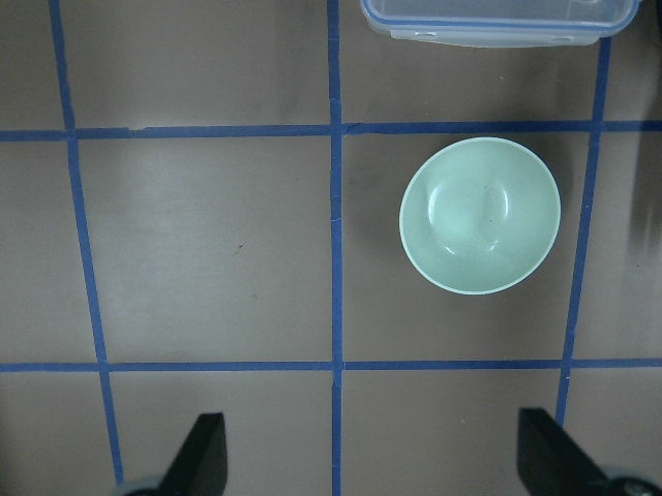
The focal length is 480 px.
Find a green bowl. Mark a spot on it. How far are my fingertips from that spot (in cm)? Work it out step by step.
Where the fingertips would meet: at (368, 421), depth ≈ 16.0 cm
Green bowl: at (481, 207), depth ≈ 45.4 cm
Forward = object depth − fingertip depth = 45.4 − 16.0 = 29.4 cm
Right of the fingertips ≈ 12.8 cm
Down from the fingertips ≈ -9.6 cm
Total distance = √(forward² + right² + down²) = √(29.4² + 12.8² + (-9.6)²) = 33.5 cm
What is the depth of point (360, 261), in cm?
47.3
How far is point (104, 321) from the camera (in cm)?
49.0
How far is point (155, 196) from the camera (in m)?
0.459
